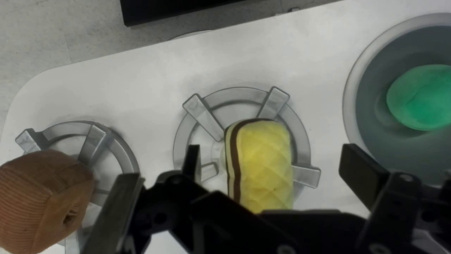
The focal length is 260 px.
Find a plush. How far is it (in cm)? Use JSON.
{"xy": [264, 162], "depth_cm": 17.8}
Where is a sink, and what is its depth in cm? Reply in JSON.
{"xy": [349, 98], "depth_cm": 23.5}
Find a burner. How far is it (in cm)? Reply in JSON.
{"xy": [243, 93], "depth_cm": 24.3}
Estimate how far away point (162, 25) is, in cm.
71.8
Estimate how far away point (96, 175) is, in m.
0.264
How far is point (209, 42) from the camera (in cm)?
25.4
